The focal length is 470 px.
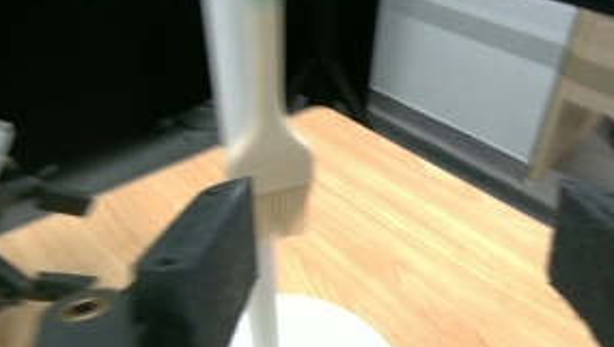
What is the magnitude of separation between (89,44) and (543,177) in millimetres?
1540

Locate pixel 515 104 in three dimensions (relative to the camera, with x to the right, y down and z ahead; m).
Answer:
(0.709, -0.234, 1.513)

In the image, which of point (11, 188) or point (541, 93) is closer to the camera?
point (11, 188)

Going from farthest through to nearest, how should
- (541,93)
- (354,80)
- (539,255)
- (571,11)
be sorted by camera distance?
(354,80) → (541,93) → (571,11) → (539,255)

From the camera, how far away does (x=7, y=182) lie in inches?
15.50

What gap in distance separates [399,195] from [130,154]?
1273 mm

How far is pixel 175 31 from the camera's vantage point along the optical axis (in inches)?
59.56

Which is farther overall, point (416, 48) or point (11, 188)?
point (416, 48)

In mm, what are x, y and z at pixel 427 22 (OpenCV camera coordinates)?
(432, -536, 1629)

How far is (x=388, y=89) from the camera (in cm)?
189.5

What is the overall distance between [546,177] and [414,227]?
1.37 metres

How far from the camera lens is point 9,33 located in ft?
4.03

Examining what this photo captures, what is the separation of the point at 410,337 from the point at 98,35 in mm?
1284

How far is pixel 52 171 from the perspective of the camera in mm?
1459

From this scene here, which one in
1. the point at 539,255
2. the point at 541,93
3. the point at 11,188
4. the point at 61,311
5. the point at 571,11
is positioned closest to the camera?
the point at 61,311

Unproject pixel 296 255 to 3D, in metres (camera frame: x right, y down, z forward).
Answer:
(-0.009, 0.083, 0.479)

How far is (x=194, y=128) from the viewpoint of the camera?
5.748ft

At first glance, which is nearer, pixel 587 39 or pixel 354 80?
pixel 587 39

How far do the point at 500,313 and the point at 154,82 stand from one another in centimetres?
137.0

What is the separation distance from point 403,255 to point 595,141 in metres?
1.78

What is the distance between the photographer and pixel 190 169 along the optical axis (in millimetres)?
600

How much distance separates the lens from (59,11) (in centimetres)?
127.6

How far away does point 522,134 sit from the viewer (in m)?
1.55
